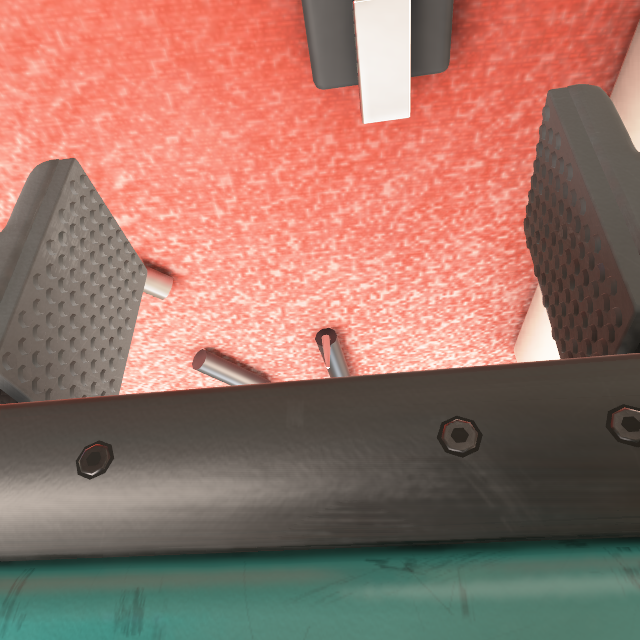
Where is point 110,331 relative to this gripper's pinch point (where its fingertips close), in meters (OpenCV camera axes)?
(-0.046, 0.031, -0.001)

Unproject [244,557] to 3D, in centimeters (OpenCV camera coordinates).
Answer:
(-0.8, 2.6, 6.1)

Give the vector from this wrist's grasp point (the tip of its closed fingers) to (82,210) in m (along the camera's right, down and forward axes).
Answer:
(-0.049, 0.005, -0.008)

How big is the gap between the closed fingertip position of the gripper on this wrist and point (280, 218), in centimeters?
19.1

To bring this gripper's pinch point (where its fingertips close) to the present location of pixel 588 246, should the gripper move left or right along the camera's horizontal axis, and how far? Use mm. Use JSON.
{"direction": "right", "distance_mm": 45}

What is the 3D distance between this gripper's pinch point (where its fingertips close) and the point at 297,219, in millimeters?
191

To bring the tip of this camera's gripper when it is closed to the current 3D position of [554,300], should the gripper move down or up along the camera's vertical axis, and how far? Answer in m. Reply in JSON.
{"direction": "down", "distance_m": 0.024}

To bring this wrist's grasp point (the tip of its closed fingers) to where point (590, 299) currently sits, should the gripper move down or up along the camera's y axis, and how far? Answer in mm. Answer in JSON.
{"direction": "down", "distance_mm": 25}

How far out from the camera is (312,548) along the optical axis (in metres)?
0.061

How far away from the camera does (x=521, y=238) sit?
0.339m

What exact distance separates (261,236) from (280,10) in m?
0.127

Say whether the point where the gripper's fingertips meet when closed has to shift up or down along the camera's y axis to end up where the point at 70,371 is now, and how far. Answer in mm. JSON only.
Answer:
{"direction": "down", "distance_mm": 38}

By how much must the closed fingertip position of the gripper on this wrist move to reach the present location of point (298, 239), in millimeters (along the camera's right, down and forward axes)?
(-11, -18, 202)

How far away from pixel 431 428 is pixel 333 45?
0.195 m

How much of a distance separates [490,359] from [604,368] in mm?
401

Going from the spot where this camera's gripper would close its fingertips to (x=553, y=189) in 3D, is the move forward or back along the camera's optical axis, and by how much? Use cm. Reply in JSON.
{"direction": "back", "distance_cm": 2.2}

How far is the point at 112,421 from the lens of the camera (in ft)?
0.234

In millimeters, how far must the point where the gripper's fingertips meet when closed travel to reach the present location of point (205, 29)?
142

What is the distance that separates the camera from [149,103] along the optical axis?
255 millimetres

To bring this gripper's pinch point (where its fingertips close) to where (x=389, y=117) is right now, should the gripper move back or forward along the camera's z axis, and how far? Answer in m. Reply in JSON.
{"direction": "forward", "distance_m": 0.104}
